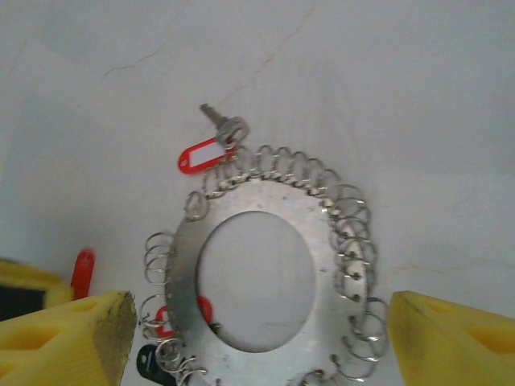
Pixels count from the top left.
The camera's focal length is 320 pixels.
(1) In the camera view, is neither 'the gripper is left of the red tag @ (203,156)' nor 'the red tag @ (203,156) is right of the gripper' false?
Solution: No.
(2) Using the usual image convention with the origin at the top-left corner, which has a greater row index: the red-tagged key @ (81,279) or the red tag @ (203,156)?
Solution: The red-tagged key.
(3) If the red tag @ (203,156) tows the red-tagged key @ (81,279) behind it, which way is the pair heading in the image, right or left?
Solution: Right.
